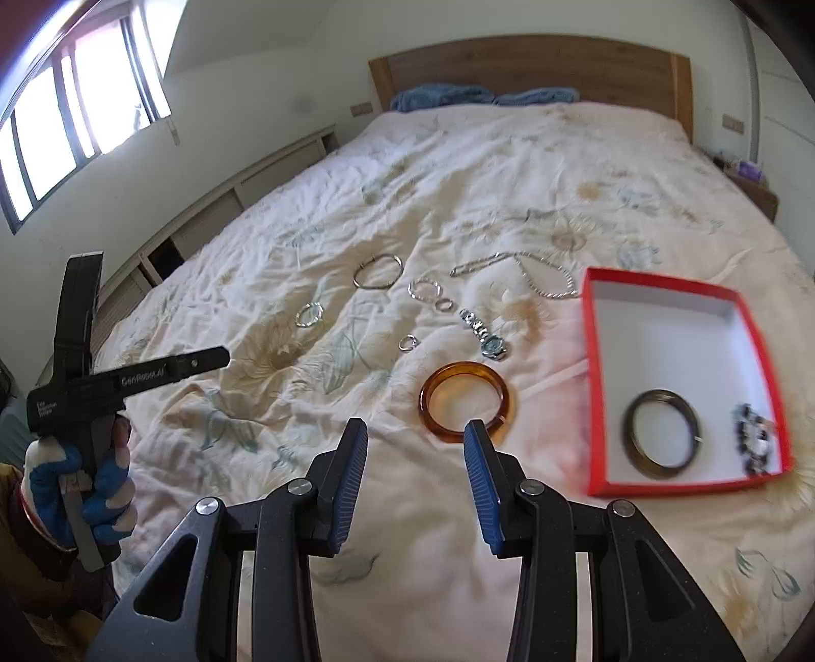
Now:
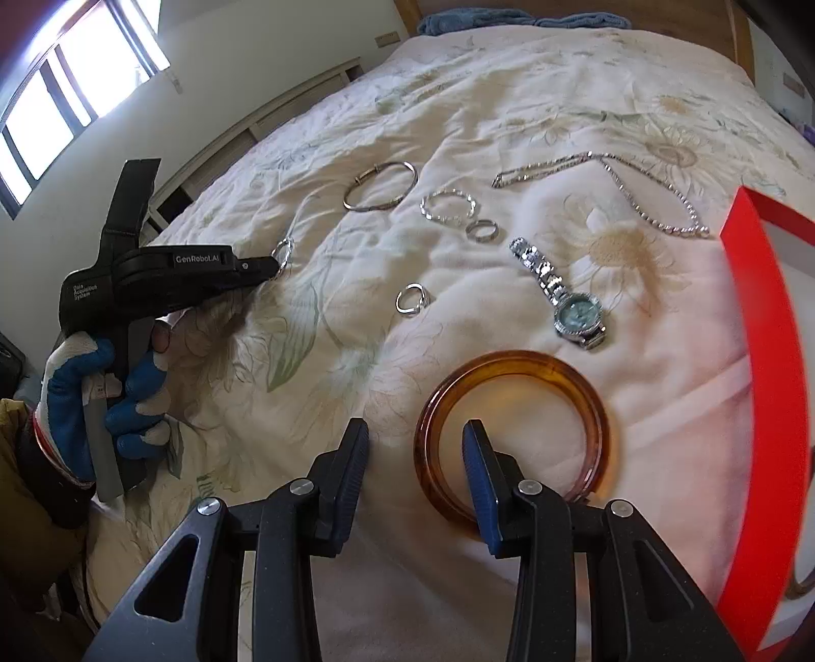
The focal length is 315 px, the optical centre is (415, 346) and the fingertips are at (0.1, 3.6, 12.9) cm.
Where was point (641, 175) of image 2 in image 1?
[540, 263]
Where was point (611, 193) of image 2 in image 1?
[517, 279]
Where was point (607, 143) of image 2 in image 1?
[522, 243]
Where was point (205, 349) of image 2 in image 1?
[258, 373]
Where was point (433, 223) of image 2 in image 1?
[416, 300]
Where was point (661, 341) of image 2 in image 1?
[537, 354]
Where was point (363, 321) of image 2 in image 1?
[382, 354]
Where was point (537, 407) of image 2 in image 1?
[475, 388]
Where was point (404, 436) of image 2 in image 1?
[412, 403]
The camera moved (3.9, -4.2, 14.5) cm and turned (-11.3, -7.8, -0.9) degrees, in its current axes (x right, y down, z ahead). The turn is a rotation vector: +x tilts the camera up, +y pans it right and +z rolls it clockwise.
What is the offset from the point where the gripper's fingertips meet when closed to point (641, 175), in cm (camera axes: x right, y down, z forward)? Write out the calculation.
Same point in image 1: (540, 263)
Lens distortion: too large to triangulate
Estimated depth ≈ 15.4 cm
Right of the camera ≈ 16.0 cm
Down from the camera ≈ -12.1 cm
Offset = (right, down, depth) − fingertips = (16.0, -12.1, 15.4) − (0.1, 3.6, 12.9) = (15.9, -15.7, 2.5) cm
If I closed now, would that point be between the fingertips? no
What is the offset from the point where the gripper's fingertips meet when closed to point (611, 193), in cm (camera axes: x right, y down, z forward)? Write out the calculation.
Same point in image 1: (517, 279)
Lens distortion: too large to triangulate
Estimated depth ≈ 15.0 cm
Right of the camera ≈ 12.2 cm
Down from the camera ≈ -9.5 cm
Offset = (right, down, depth) − fingertips = (12.2, -9.5, 15.0) − (0.1, 3.6, 12.9) = (12.1, -13.1, 2.1) cm
If I closed now, would that point be between the fingertips? no
